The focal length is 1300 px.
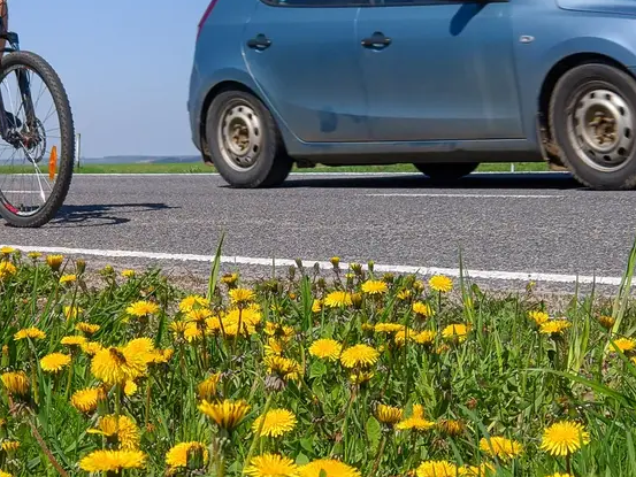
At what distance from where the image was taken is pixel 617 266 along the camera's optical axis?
4.59m

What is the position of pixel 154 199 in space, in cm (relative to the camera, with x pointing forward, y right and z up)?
(887, -112, 27)

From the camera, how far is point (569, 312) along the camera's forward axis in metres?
3.26

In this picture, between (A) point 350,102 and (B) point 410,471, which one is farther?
(A) point 350,102

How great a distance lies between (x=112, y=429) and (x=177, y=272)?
2923 mm

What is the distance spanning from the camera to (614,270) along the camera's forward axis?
14.7 ft

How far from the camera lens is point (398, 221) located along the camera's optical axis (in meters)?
6.50

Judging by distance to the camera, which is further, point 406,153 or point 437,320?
point 406,153

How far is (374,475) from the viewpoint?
2.01 m

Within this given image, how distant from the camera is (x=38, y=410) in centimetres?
259

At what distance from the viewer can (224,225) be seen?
21.3ft

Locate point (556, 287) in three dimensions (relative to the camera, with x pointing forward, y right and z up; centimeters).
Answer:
(409, 75, -16)

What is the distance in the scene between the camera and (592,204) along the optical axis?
696 centimetres

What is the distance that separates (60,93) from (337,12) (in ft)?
9.90

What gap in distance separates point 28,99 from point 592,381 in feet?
16.7

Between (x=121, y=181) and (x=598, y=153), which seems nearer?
(x=598, y=153)

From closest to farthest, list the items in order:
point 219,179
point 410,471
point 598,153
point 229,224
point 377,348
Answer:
1. point 410,471
2. point 377,348
3. point 229,224
4. point 598,153
5. point 219,179

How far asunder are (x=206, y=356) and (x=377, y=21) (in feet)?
21.0

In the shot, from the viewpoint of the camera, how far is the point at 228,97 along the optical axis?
10.0m

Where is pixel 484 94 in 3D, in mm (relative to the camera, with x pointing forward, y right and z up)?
(8601, 1100, 949)

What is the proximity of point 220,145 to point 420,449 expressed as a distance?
26.2 ft

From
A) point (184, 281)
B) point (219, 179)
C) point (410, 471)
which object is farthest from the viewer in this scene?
point (219, 179)

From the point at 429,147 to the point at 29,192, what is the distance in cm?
297
